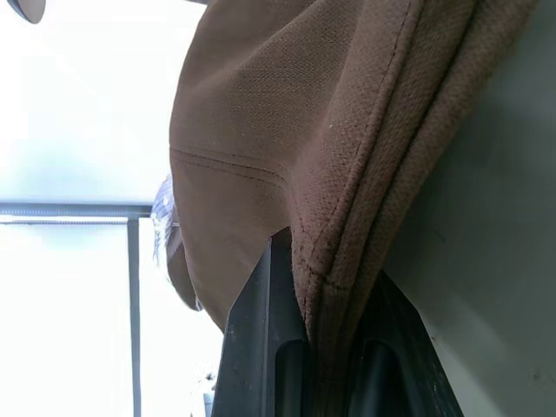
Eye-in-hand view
The surface at <273, 273> is at a depth of 68 mm.
The surface at <365, 307> is at a depth of 62 mm.
The surface at <310, 54> is at a depth of 90 mm.
The surface at <214, 220> is at a depth of 141 mm.
The surface at <445, 51> is at a depth of 54 mm.
The surface at <191, 264> is at a depth of 173 mm.
The straight-line distance between the surface at <191, 264> and the surface at <214, 220> is 43 mm.
From the viewpoint of this photo, the surface at <491, 184> is 81 mm away.
